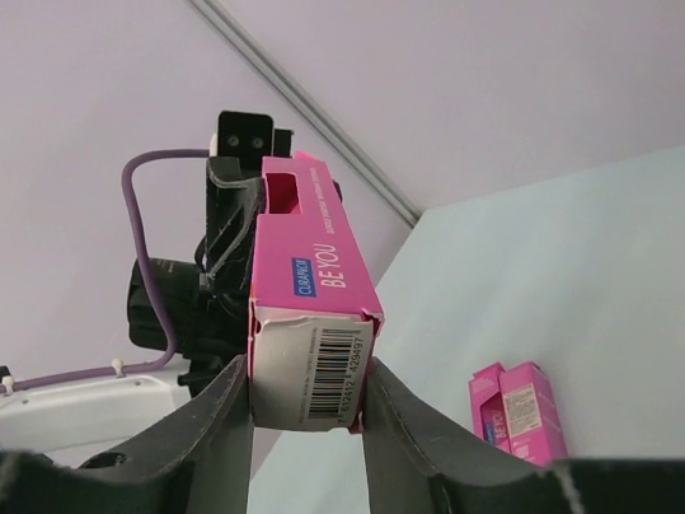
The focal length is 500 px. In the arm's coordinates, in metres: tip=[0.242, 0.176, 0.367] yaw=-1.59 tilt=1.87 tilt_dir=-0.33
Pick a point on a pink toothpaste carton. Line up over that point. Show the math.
Pink toothpaste carton: pixel (317, 314)
Going straight down, the gripper lands: below the image
Offset right in the image ≈ 0.021 m
Offset up in the image ≈ -0.021 m, ignoring height (the point only appears above the landing spot because of the viewpoint)
Image right, in the arm's axes = (cos(yaw), sin(yaw)) = (cos(-1.59), sin(-1.59)) = (-0.019, -1.000)
Image up, in the arm's axes = (-sin(yaw), cos(yaw)) = (1.000, -0.019)
Move = offset right × image right + offset up × image up = 0.021 × (-0.019, -1.000) + (-0.021) × (1.000, -0.019) = (-0.021, -0.021) m
Target = tip + move = (0.242, 0.176) + (-0.021, -0.021) = (0.221, 0.155) m
Distance to move = √((-0.021)² + (-0.021)²) = 0.030 m
Lined up before moving (within 0.02 m)? 0.030 ≥ 0.02, so no
